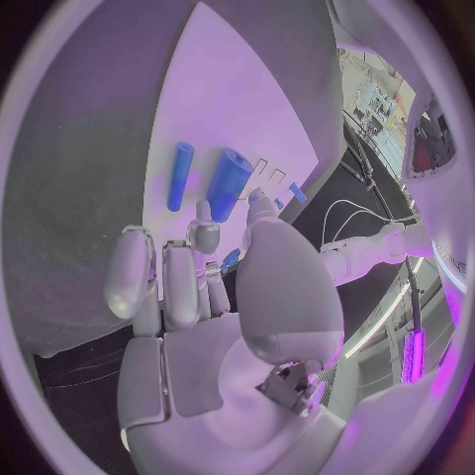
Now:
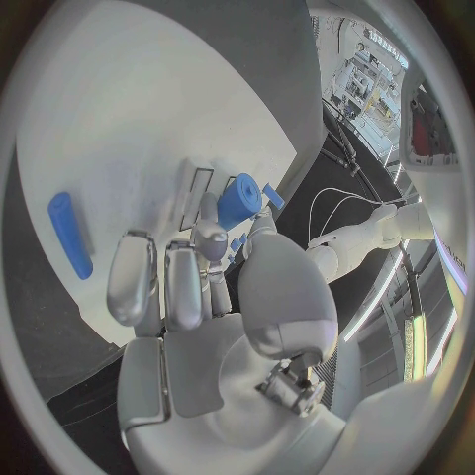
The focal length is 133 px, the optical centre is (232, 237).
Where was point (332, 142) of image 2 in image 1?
[350, 156]
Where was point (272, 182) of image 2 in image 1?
[297, 181]
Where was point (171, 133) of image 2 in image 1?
[248, 127]
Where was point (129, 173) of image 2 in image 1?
[220, 143]
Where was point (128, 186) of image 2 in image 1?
[216, 151]
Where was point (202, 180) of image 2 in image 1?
[257, 164]
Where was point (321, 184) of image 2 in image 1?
[337, 195]
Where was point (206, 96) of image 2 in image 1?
[270, 109]
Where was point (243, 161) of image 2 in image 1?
[281, 158]
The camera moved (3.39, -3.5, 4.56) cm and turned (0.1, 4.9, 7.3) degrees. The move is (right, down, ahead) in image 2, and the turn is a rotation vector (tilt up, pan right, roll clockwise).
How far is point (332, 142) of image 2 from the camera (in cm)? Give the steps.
Match in image 1: (350, 156)
Lens distortion: too large to triangulate
Estimated depth ~ 52.8 cm
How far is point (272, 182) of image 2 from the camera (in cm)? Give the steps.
Match in image 1: (297, 181)
Lens distortion: too large to triangulate
Estimated depth ~ 26.2 cm
